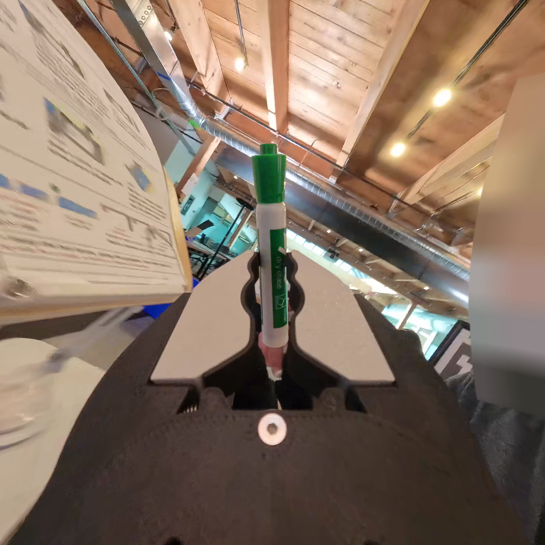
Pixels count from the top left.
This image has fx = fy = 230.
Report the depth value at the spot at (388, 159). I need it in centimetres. Somewhere near 340.3 cm.
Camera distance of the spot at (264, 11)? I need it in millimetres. I'd say 2209 mm.
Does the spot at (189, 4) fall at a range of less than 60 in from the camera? no
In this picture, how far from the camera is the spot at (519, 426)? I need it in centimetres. It's 25.5 cm away.
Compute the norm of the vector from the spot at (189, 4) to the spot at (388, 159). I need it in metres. Looks like 3.116 m.
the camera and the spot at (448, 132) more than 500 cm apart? no
